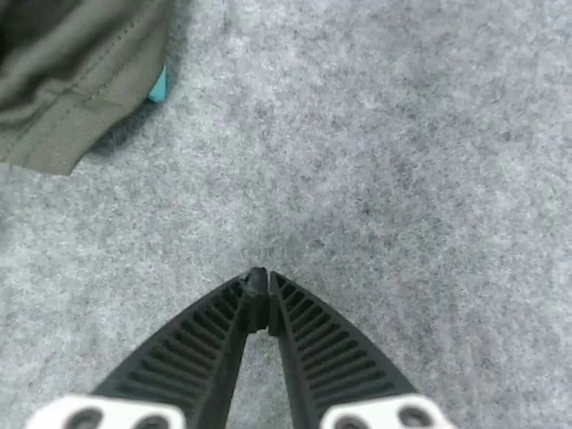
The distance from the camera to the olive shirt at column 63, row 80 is 15 centimetres.
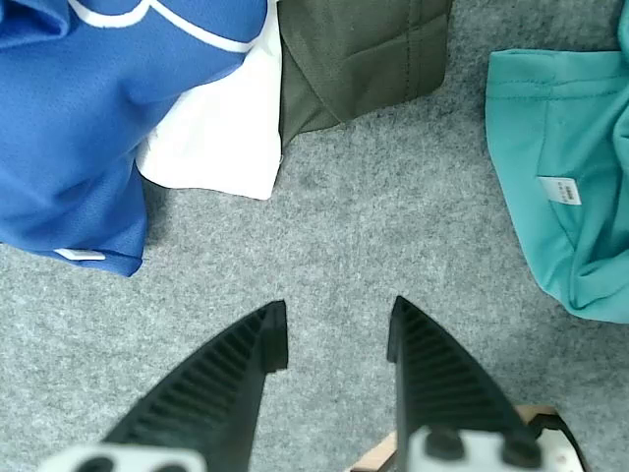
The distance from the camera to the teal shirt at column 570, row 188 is 20 centimetres.
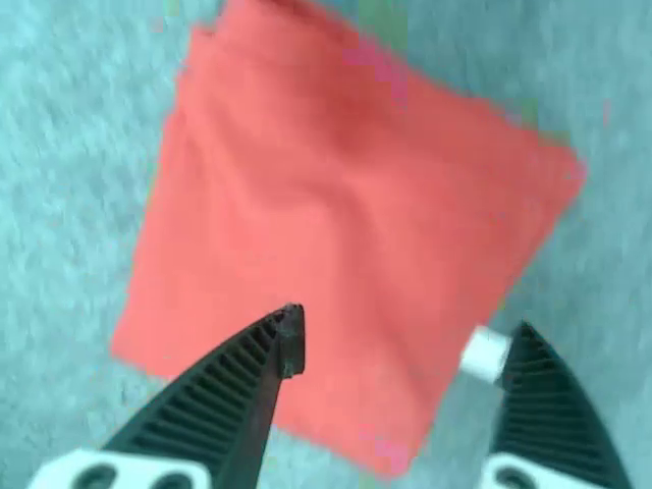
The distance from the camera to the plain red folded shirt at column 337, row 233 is 20 centimetres.
